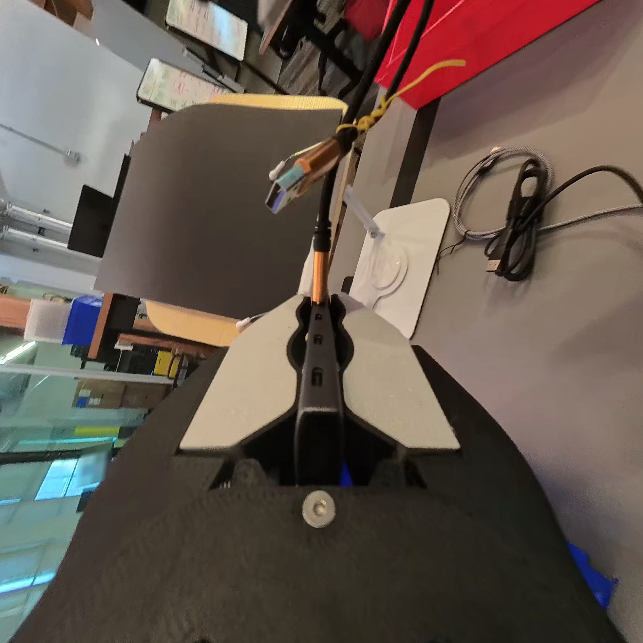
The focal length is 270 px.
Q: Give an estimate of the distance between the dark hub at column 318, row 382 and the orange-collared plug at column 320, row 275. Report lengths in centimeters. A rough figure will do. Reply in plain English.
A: Around 6 cm.
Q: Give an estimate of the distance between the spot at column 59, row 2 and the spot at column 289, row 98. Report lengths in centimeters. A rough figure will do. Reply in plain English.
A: Around 763 cm.
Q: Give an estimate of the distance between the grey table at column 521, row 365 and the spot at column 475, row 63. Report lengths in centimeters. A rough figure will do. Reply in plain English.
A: Around 41 cm.
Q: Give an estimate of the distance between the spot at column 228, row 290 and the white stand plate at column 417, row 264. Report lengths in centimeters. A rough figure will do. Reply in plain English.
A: Around 27 cm.
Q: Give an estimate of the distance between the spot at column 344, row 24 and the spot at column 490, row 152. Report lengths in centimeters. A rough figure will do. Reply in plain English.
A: Around 326 cm.
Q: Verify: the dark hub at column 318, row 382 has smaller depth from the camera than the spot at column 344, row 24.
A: yep
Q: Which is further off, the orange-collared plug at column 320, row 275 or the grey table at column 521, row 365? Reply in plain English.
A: Probably the grey table.
